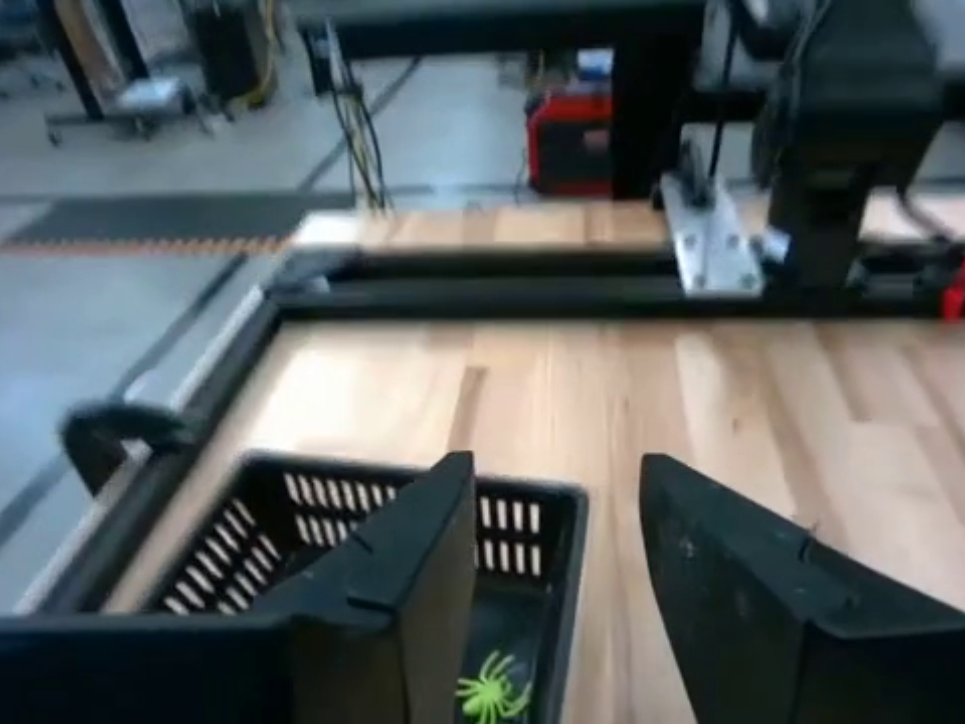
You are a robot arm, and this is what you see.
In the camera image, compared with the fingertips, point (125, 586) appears lower.
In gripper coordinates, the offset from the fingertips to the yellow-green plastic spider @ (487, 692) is 2 cm left, 14 cm down and 9 cm forward.
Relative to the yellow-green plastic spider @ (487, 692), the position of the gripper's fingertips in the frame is higher.
